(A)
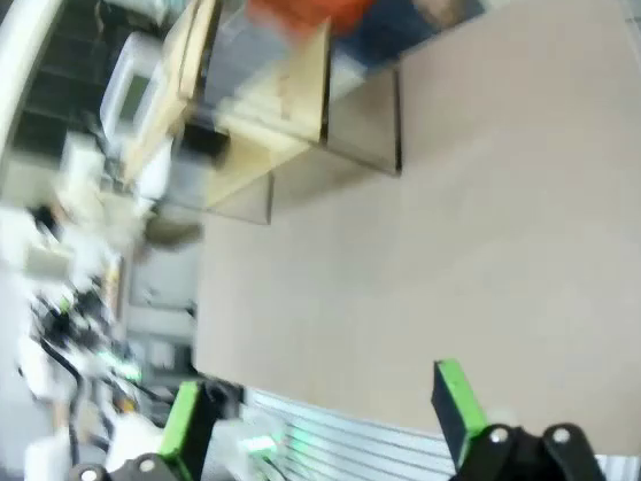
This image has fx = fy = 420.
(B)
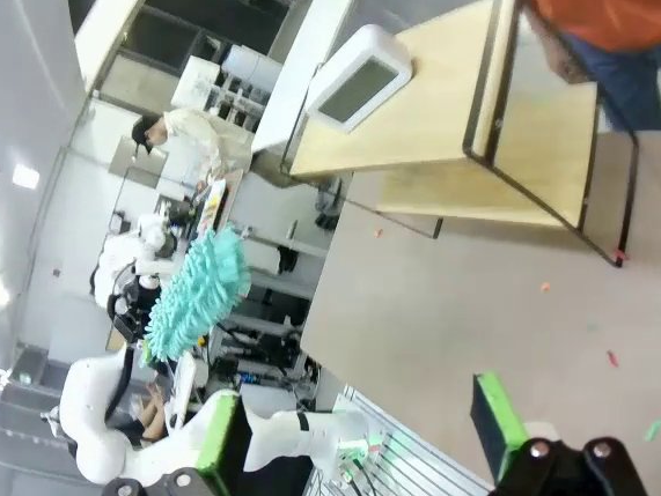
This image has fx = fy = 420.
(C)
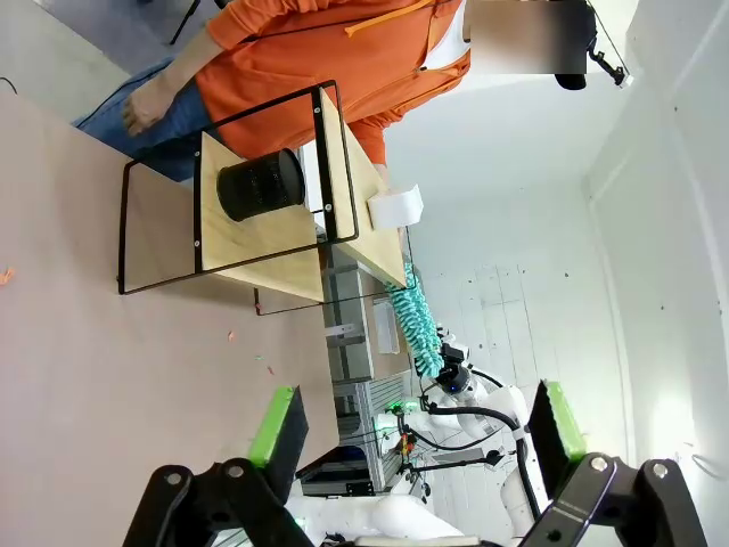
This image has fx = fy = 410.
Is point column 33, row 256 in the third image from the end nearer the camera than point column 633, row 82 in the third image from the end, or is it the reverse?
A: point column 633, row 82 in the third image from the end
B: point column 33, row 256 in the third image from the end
A: point column 633, row 82 in the third image from the end
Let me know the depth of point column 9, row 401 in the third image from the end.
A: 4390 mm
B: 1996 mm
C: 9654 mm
A: 4390 mm
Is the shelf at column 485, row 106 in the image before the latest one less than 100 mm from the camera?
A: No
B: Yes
A: No
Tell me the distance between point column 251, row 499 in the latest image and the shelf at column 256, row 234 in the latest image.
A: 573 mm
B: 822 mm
A: 573 mm
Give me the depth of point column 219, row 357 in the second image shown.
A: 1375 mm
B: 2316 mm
B: 2316 mm
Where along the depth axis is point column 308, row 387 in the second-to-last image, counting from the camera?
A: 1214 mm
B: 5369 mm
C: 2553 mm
C: 2553 mm
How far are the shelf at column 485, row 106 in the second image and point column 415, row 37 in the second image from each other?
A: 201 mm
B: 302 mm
A: 201 mm
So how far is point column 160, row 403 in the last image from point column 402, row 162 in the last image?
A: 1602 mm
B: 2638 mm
B: 2638 mm
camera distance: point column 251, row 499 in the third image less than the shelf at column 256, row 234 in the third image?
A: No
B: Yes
B: Yes
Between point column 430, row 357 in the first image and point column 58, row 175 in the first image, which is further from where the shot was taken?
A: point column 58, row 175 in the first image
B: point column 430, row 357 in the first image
A: point column 58, row 175 in the first image
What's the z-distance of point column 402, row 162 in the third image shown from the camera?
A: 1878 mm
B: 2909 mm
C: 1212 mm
B: 2909 mm
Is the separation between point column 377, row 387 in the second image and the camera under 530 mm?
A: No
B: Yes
A: No
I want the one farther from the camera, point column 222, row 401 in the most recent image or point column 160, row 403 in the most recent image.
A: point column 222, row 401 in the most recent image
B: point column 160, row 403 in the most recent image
A: point column 222, row 401 in the most recent image
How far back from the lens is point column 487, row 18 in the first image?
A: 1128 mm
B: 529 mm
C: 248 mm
B: 529 mm
